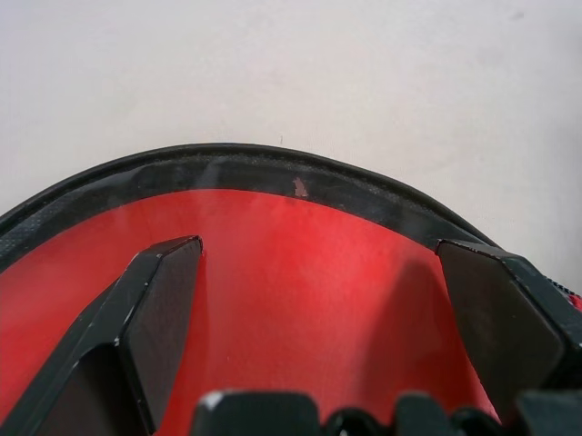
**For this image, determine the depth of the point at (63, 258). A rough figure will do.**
Roughly 107 millimetres

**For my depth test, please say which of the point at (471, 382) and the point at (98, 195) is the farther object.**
The point at (98, 195)

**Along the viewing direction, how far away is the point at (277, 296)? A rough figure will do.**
Roughly 102 millimetres

